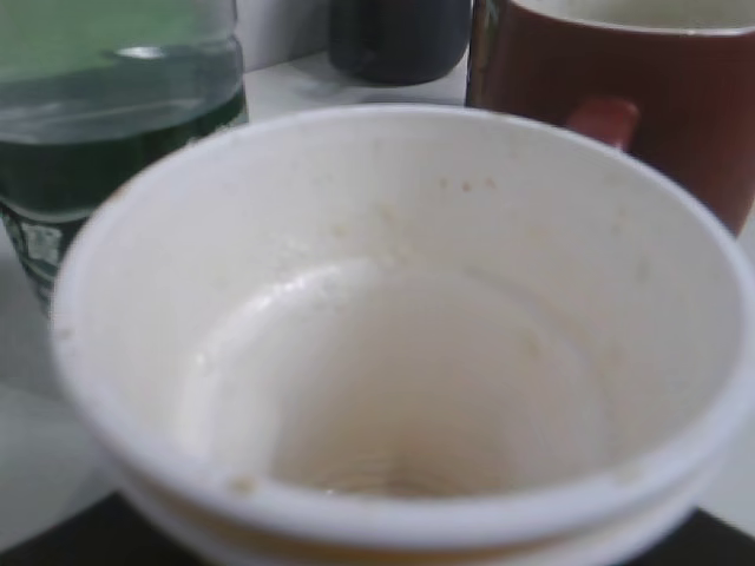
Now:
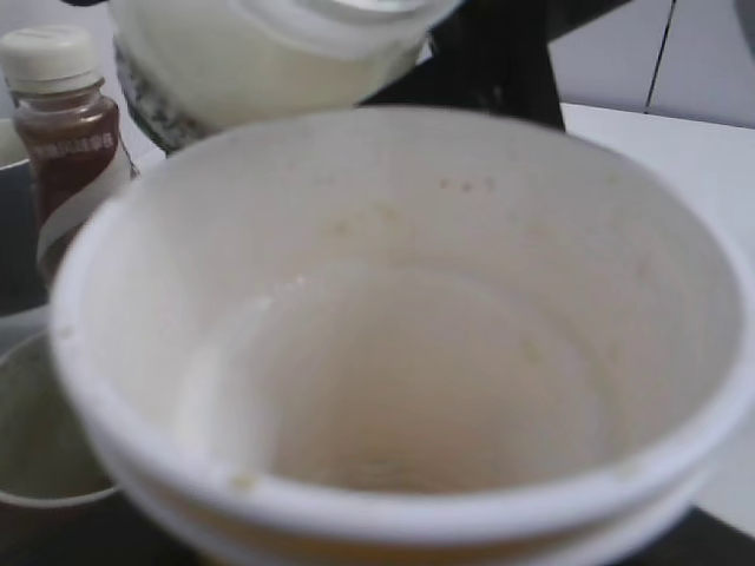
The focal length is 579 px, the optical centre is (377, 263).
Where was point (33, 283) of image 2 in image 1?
[417, 53]
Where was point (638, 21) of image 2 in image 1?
out of view
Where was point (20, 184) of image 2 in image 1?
out of view
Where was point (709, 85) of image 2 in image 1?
out of view
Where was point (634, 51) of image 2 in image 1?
out of view
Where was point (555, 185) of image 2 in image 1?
moved
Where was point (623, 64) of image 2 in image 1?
out of view
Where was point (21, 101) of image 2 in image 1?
out of view
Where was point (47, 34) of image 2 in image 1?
out of view
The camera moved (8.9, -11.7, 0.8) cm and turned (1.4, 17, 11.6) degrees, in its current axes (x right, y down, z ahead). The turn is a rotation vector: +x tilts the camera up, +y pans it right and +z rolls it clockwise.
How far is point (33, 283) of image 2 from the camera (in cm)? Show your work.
In image 1: (417, 53)
Lens distortion: small
Corrected for the turn = (417, 53) rotated by (-1.4, -17, -11.6) degrees = (201, 76)
Shift in y = 76 - 283 = -207 px
Pixels from centre = 76 - 263 = -187 px
Depth = (focal length * move down - pixels from centre * move ahead) / shift = (579 * (-11.7) - (-187) * 0.8) / (-207) = (-6774.3 - (-149.6)) / (-207) = -6624.7 / (-207) = 32.0 cm
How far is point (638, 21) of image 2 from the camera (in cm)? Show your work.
In image 1: out of view, so can't triangulate
Depth: about 55.7 cm
